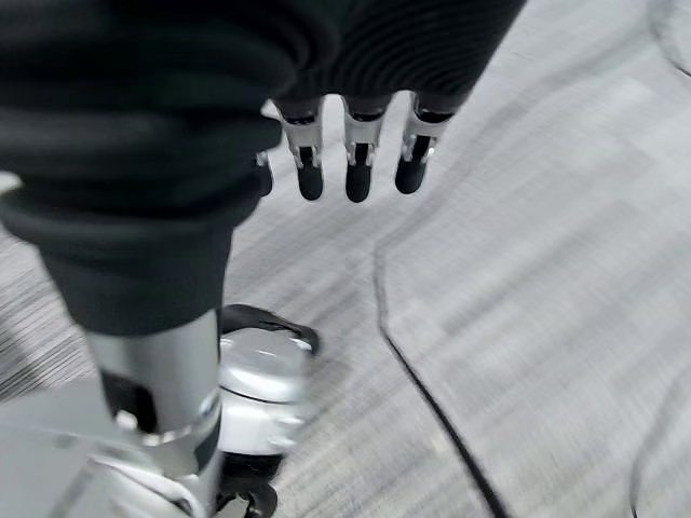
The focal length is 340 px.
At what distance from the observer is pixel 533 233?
0.61 m

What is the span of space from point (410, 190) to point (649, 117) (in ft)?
2.50

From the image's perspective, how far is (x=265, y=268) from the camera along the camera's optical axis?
0.61m

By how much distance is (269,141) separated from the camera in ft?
0.21

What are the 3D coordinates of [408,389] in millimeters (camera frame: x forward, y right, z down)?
(573, 135, 191)

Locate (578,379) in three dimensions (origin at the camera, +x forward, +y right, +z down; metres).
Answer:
(0.583, 0.425, 0.178)

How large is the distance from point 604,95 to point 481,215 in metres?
0.35

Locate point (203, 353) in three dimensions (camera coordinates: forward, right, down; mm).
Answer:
(70, -26, 16)

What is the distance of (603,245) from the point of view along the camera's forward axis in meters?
0.61

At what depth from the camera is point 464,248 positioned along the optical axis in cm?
60.8

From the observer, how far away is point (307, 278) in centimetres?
60.2

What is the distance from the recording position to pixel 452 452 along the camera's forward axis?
0.56m

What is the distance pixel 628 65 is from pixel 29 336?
122.9cm

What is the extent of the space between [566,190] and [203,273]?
742mm

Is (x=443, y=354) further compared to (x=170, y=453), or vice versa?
(x=443, y=354)

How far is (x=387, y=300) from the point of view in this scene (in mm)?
595

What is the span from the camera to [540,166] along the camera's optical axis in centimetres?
63.3

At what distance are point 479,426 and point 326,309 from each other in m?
0.32

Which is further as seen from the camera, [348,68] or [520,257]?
[520,257]

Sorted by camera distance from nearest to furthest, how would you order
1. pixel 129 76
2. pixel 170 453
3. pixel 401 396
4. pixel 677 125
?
pixel 129 76
pixel 170 453
pixel 401 396
pixel 677 125

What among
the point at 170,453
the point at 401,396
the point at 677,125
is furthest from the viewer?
the point at 677,125

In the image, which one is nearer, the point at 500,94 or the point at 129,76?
the point at 129,76

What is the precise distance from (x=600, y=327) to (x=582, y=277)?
0.09 meters
